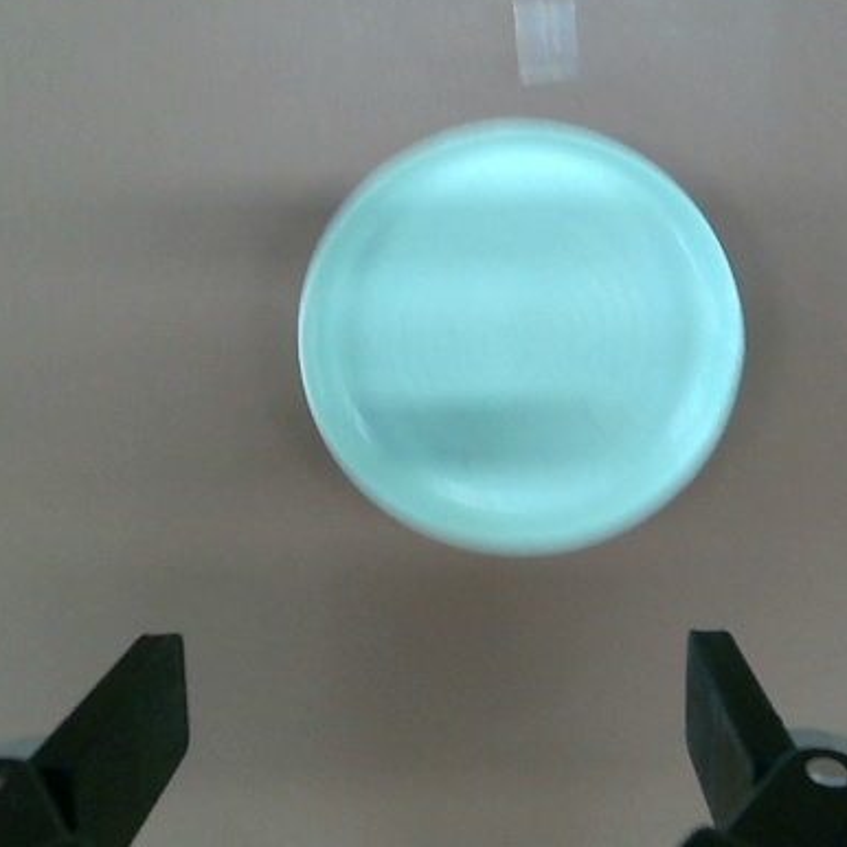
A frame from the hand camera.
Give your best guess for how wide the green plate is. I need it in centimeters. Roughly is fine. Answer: 19
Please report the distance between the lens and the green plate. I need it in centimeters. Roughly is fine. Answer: 37
